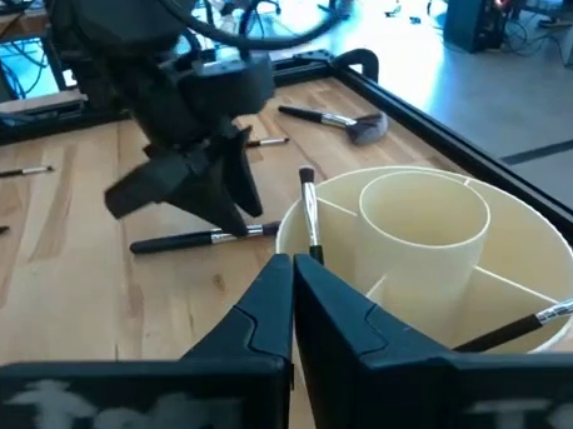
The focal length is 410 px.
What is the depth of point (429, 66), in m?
2.895
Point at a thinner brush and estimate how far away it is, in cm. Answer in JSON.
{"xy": [532, 322], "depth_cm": 17.6}
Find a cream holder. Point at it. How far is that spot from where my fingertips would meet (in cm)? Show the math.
Where the fingertips would meet: at (299, 274), depth ~ 10.9 cm
Cream holder: at (402, 222), depth ~ 22.8 cm
Ahead = object depth - fingertip depth = 22.8 - 10.9 = 11.9 cm
Right of the fingertips ~ 7.0 cm
Down from the fingertips ~ -0.9 cm
Straight-line distance = sqrt(ahead**2 + right**2 + down**2) = sqrt(11.9**2 + 7.0**2 + (-0.9)**2) = 13.8 cm
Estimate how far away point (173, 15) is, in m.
0.222
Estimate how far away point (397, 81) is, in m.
2.750
